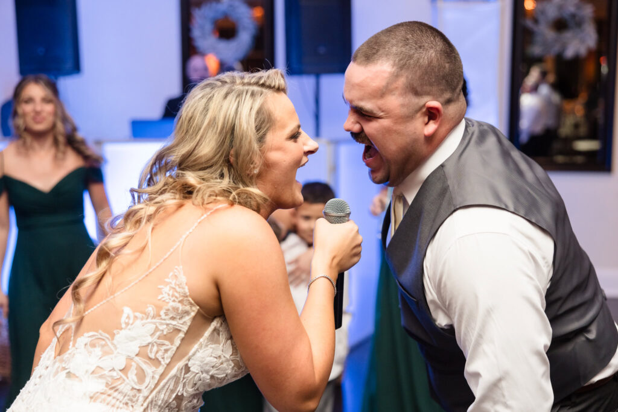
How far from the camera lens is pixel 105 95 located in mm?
5969

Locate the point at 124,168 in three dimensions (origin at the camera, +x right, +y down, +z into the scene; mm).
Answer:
(-1208, -244, 3863)

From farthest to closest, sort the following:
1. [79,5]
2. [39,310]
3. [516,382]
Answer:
[79,5]
[39,310]
[516,382]

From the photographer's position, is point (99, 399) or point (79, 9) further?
point (79, 9)

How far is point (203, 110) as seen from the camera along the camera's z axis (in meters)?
1.36

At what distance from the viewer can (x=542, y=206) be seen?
1322 mm

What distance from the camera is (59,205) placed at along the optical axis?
335 centimetres

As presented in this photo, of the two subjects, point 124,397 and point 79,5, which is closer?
point 124,397

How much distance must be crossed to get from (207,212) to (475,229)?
0.57m

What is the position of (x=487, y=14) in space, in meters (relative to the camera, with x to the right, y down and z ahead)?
(1.63, -1.75, 5.42)

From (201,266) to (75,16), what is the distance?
4.56m

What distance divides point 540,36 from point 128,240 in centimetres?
544

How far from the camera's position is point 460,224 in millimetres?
1288

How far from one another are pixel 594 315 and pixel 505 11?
4883 mm

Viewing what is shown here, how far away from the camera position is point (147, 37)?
19.4ft

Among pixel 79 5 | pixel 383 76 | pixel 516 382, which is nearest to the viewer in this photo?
pixel 516 382

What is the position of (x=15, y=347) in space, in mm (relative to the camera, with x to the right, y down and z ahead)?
(-1573, 761, 3176)

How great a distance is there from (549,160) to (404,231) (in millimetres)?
4879

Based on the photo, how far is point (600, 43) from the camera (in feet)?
18.7

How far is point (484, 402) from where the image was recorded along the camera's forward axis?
1212 mm

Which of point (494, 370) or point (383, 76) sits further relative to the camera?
point (383, 76)

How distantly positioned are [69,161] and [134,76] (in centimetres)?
276

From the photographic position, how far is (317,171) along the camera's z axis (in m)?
3.97
